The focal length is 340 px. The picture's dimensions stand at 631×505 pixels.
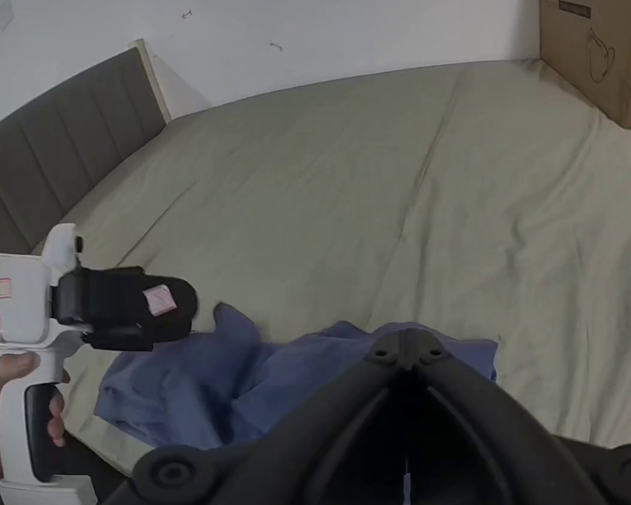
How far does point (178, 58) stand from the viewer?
117.9cm

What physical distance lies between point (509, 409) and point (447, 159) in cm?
51.1

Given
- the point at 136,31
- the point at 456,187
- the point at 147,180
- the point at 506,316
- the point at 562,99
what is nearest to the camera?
the point at 506,316

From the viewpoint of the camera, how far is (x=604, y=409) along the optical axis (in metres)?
0.187

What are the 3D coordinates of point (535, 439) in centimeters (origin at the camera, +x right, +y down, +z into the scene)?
(4.1, 4.1, 5.3)

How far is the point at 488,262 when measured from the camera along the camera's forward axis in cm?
33.8

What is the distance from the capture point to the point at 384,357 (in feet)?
0.306

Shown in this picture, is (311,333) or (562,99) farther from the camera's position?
(562,99)

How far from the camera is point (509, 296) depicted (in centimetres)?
30.0

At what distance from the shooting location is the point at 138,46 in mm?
1130

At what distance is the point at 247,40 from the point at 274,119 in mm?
454

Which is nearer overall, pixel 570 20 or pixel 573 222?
pixel 573 222

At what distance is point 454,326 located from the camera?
30.1cm

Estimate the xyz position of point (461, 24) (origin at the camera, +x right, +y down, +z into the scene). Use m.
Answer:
(0.443, -0.739, 0.849)

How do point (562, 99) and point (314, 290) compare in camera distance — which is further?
point (562, 99)

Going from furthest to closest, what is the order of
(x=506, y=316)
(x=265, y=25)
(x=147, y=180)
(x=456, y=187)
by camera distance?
(x=265, y=25)
(x=147, y=180)
(x=456, y=187)
(x=506, y=316)

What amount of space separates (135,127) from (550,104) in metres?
1.381

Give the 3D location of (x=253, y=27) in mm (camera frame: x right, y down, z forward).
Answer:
(-266, -780, 1034)

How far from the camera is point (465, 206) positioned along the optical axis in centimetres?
41.2

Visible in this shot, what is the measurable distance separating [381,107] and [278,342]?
24.96 inches

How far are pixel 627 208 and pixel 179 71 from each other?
1513 mm

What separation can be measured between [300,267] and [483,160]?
0.329m

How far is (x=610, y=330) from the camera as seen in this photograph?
0.226m
